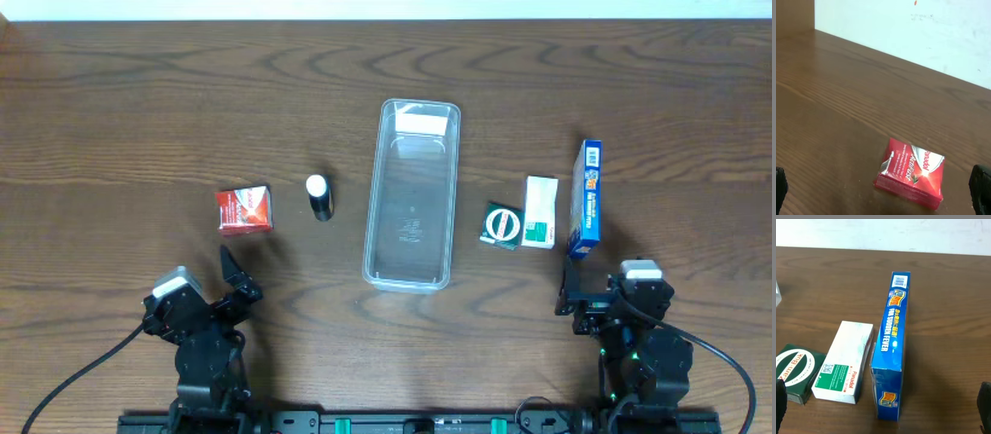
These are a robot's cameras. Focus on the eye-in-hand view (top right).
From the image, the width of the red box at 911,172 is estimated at 8.1 cm.
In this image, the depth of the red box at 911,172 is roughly 25.0 cm.
